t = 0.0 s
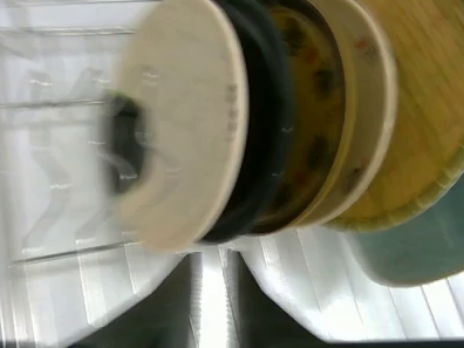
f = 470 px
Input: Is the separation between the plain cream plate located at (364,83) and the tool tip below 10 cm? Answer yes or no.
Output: No
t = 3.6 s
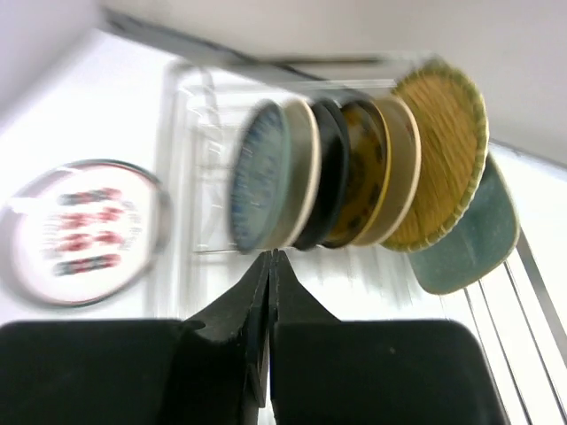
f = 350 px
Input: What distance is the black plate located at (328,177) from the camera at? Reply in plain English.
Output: It's 27.8 cm away.
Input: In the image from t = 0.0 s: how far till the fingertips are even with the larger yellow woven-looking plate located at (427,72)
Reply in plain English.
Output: That'd be 13.7 cm.
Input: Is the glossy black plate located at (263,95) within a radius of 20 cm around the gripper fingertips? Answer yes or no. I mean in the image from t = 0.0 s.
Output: Yes
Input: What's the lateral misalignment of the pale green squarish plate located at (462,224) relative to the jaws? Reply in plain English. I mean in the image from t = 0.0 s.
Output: It's 13.8 cm right.
